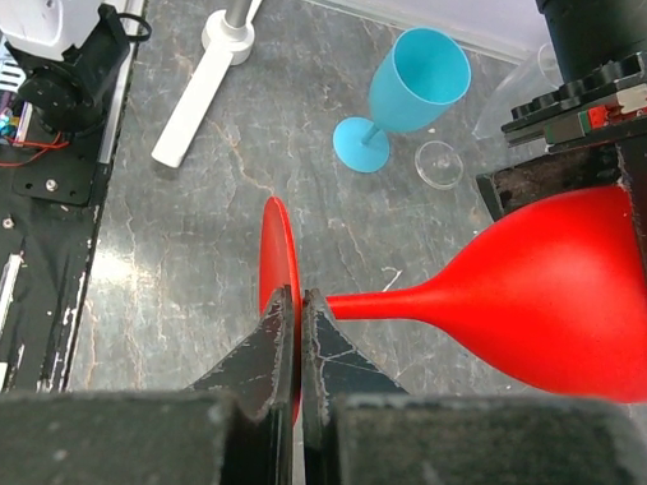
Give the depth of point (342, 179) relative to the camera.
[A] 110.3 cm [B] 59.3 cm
B
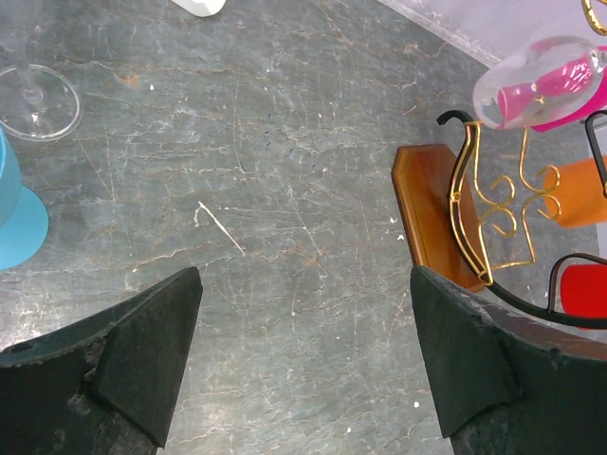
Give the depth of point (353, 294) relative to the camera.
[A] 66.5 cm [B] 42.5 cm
B
